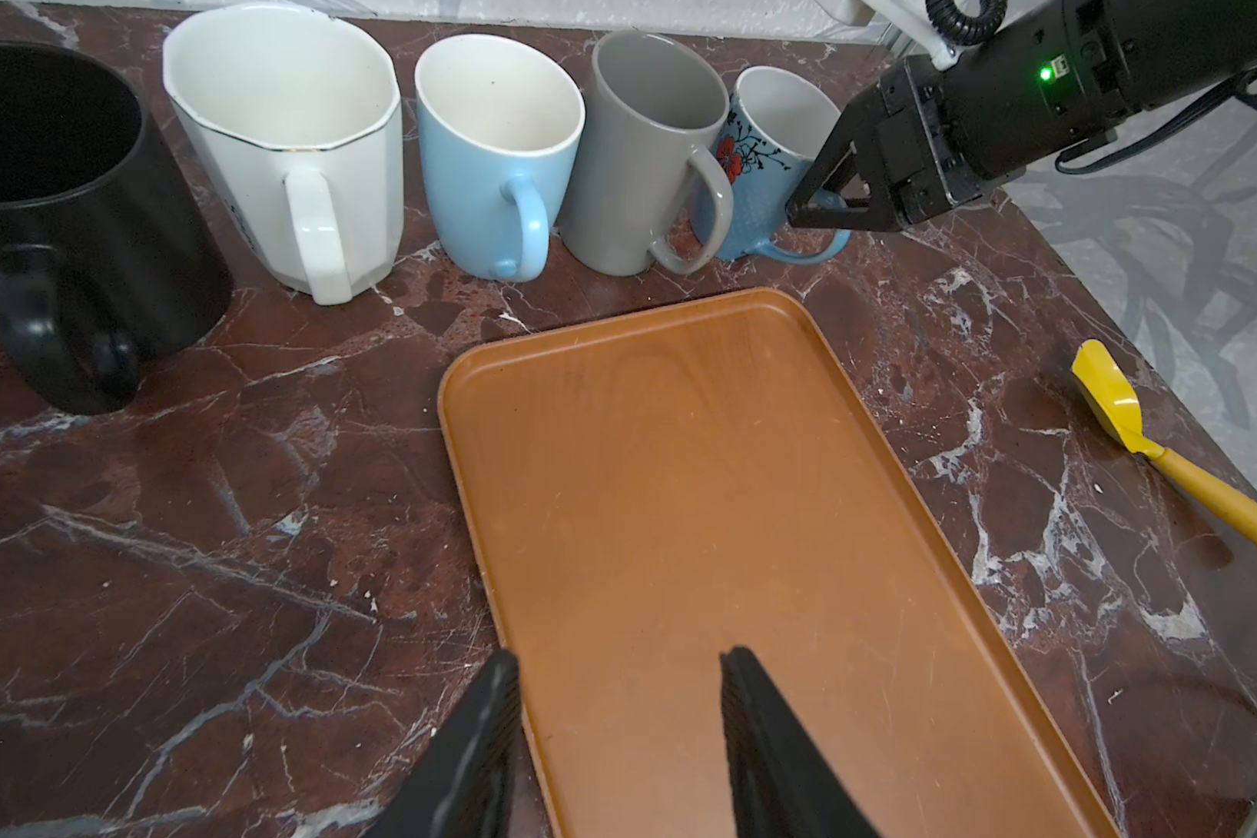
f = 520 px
Where, right or left, would the yellow scoop near (1165, 459) be in a top-bottom flipped copy of the picture? -> right
To keep the grey mug near (646, 155) from colliding with the black mug near (31, 163), which sideways direction in the image should it not be moved, left or right? -> left
From the camera's perspective, is 'to the right of the black mug near (31, 163)' a wrong description of where the grey mug near (646, 155) is? -> no
Suppose a toy car drives from the yellow scoop near (1165, 459) straight to the photo's left side. Does it have to cross the middle of the photo? -> yes
Suppose a lens blur is added that grows stronger with distance from the camera. Which of the yellow scoop near (1165, 459) or the grey mug near (646, 155) would be more blurred? -> the yellow scoop
